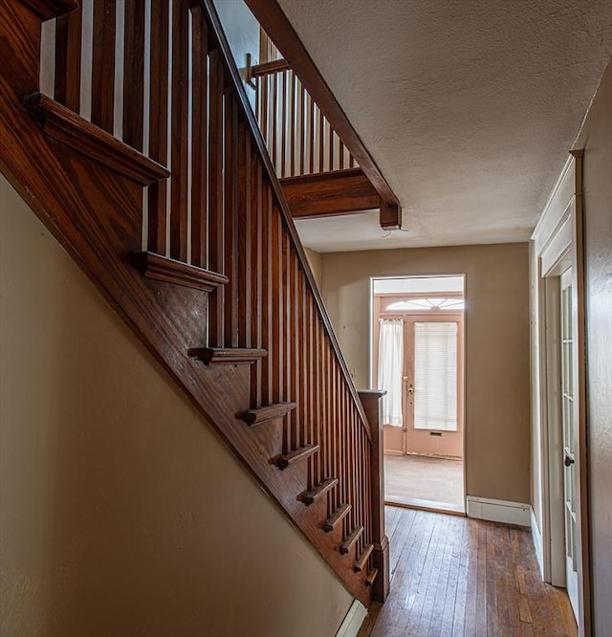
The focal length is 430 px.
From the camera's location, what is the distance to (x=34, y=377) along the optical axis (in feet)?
2.32

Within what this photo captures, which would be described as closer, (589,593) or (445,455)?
(589,593)

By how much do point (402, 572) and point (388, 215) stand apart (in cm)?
235

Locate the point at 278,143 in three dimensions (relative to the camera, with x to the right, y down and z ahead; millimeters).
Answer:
(-192, -1231, 3057)

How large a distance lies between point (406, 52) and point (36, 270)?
3.85ft

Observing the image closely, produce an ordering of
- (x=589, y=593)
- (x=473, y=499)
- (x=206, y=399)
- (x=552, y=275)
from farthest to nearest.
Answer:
(x=473, y=499) → (x=552, y=275) → (x=589, y=593) → (x=206, y=399)

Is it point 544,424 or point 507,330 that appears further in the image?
point 507,330

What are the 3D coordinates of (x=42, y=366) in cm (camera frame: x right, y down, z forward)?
(-44, 8, 72)

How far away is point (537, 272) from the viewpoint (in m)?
3.09

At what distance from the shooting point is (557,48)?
48.9 inches

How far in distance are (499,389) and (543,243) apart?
1.50 m

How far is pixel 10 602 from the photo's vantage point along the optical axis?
2.18 ft

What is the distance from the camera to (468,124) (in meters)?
1.70

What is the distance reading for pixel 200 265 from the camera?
3.64 feet

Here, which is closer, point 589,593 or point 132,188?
point 132,188

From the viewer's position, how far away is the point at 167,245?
994mm

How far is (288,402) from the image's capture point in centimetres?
153

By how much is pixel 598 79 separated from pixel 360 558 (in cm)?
232

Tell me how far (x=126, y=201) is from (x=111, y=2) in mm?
399

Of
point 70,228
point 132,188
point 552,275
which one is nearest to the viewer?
point 70,228

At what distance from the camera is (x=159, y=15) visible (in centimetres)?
100

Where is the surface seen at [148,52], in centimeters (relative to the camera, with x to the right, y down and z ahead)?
(-35, -59, 96)

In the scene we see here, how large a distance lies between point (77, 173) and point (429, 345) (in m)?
5.94
